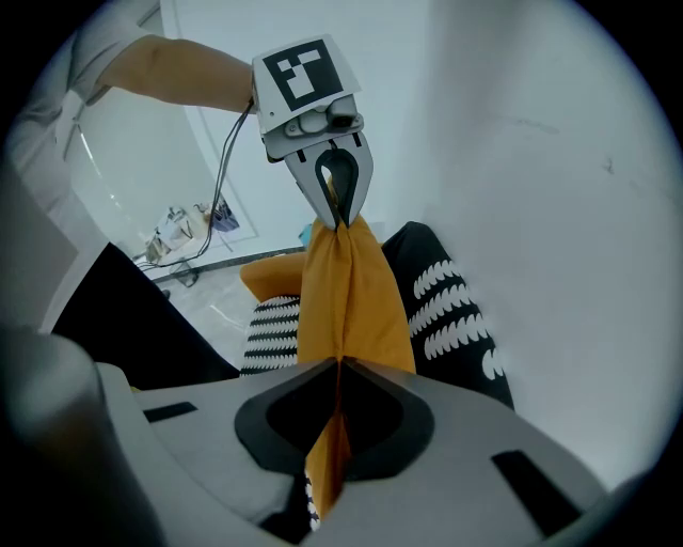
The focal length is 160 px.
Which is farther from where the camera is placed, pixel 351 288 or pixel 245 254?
pixel 245 254

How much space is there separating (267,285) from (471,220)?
0.697 m

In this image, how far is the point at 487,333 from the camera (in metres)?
0.228

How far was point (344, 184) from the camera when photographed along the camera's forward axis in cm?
18.4

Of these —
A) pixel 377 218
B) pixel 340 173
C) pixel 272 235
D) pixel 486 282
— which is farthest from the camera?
pixel 272 235

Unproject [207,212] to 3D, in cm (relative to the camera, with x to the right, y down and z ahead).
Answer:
(-117.8, -55.9, 110.2)

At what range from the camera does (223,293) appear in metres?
1.272

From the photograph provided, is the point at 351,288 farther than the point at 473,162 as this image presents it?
No

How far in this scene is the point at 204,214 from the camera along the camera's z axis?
110.8 centimetres

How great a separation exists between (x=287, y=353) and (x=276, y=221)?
1004 millimetres

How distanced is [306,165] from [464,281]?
14.39 inches

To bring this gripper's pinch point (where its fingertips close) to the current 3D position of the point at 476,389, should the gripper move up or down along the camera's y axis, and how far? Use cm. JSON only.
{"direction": "down", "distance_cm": 13.5}

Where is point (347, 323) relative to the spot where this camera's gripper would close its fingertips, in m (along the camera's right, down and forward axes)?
(0.010, -0.016, 0.020)

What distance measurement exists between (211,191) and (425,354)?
1646 millimetres

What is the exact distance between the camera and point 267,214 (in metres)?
1.125

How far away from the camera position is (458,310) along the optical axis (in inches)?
10.80

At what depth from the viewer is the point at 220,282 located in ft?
4.473

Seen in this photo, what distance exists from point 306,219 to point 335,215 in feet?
3.575

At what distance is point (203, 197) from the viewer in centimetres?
101.4

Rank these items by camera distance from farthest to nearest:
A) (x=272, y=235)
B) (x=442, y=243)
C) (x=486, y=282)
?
1. (x=272, y=235)
2. (x=442, y=243)
3. (x=486, y=282)

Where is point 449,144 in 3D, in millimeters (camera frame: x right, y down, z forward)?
(225, -279, 248)

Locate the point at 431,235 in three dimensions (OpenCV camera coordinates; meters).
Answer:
(0.246, -0.114, 0.410)

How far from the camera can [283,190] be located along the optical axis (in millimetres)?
1004

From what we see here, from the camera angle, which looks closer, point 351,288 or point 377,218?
point 351,288

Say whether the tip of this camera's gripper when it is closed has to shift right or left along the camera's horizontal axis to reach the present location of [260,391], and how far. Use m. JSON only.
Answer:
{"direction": "left", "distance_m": 0.030}

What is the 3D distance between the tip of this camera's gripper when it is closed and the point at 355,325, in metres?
0.030

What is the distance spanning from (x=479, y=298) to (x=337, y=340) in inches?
12.20
